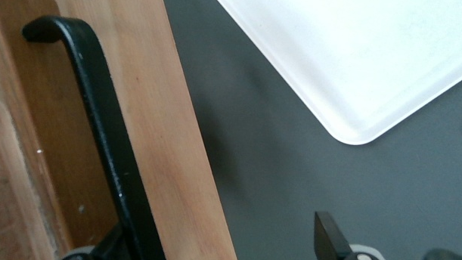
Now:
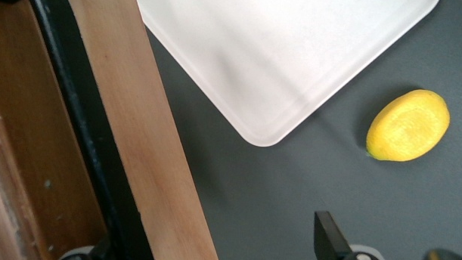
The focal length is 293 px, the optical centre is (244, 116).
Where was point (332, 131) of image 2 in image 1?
[438, 131]
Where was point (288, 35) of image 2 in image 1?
[392, 21]
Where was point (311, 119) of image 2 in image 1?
[412, 116]
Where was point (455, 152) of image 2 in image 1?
out of view
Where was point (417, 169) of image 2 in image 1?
out of view
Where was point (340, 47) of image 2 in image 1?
[458, 35]
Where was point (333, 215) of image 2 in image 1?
[431, 224]
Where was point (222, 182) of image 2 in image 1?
[301, 180]
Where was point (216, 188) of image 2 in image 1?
[293, 185]
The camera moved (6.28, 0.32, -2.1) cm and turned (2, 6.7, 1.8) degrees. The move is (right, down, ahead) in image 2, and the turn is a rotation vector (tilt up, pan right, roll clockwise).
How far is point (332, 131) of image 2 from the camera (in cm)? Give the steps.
Match in image 1: (438, 131)
Lens distortion: small
Corrected for the turn = (438, 131) rotated by (-2, -6.7, -1.8) degrees = (393, 135)
Disparity in x = 393 - 332 = 61 px
Pixels from centre = 393 - 244 = 149 px
Depth = (focal length * move right - pixels from centre * move ahead) / disparity = (293 * 6.28 - 149 * (-2.1)) / 61 = (1840.04 - (-312.9)) / 61 = 2152.94 / 61 = 35.3 cm
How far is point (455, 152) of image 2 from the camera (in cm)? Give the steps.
Match in image 1: out of view, so can't triangulate
Estimated depth: about 30.4 cm
